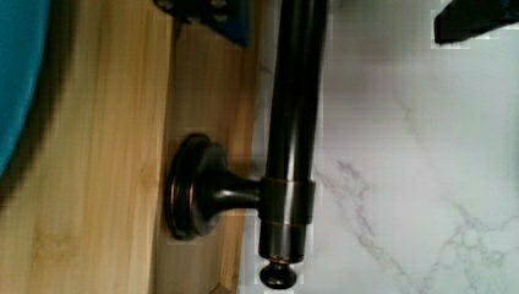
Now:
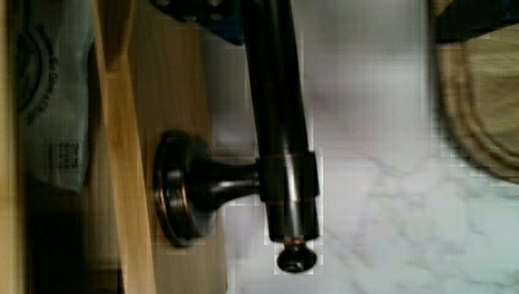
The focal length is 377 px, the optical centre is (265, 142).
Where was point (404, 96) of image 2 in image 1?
[504, 152]
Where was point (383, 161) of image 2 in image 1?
[469, 211]
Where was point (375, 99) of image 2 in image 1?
[472, 149]
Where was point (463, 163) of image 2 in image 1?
out of view
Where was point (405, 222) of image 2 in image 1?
[479, 276]
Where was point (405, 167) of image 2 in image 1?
[490, 222]
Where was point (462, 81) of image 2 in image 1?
out of view
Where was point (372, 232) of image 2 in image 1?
[443, 278]
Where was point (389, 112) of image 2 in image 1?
[485, 164]
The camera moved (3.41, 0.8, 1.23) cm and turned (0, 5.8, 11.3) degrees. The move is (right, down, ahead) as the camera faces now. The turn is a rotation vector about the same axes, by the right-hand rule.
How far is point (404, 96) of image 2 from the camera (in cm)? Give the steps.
Match in image 1: (504, 152)
Lens distortion: small
Corrected for the turn = (504, 152) rotated by (0, -5.8, -11.3) degrees = (451, 111)
Parallax in x = 451 - 404 = 47 px
Pixels from centre = 451 - 265 = 186 px
Depth = (focal length * move right - pixels from centre * move ahead) / parallax = (377 * 3.41 - 186 * 1.23) / 47 = (1285.57 - 228.78) / 47 = 1056.79 / 47 = 22.5 cm
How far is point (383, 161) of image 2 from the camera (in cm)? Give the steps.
Match in image 1: (469, 211)
Lens distortion: small
Corrected for the turn = (469, 211) rotated by (0, -5.8, -11.3) degrees = (431, 172)
Parallax in x = 431 - 383 = 48 px
Pixels from centre = 431 - 265 = 166 px
Depth = (focal length * move right - pixels from centre * move ahead) / parallax = (377 * 3.41 - 166 * 1.23) / 48 = (1285.57 - 204.18) / 48 = 1081.39 / 48 = 22.5 cm
